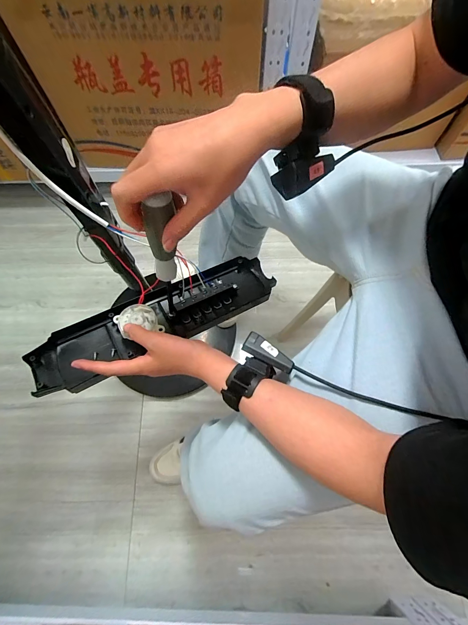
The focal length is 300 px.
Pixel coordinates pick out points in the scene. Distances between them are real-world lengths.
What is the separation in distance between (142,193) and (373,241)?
32.9 centimetres

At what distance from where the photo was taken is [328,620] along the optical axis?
2.043 ft

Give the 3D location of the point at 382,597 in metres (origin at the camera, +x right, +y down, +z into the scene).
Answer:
(0.355, 0.684, 0.716)

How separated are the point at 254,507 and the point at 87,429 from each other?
0.713 meters

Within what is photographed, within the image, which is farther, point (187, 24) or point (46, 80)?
point (46, 80)

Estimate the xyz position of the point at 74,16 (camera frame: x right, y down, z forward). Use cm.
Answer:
(-39.0, -72.0, 72.7)

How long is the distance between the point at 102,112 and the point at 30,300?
2.177ft

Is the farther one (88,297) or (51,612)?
(88,297)

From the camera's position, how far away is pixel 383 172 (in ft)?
1.502

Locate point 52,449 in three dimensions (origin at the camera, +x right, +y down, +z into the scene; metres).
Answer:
(-0.526, 0.396, 0.863)

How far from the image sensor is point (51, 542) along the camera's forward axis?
77.7 cm

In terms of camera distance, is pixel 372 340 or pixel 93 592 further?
pixel 93 592

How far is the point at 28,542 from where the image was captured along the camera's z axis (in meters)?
0.787

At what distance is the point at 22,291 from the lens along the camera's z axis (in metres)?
1.069

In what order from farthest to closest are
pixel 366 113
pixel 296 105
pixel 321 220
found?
pixel 321 220, pixel 366 113, pixel 296 105

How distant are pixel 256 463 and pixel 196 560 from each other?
0.605 metres

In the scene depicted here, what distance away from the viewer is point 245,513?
1.113 feet

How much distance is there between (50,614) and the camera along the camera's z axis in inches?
24.61

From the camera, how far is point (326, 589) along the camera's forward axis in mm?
723

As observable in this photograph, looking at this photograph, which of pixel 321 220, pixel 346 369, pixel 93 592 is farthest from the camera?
pixel 93 592

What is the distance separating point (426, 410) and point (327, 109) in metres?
0.327

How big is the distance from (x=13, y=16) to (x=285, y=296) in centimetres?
100.7

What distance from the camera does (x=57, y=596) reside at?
73.0cm
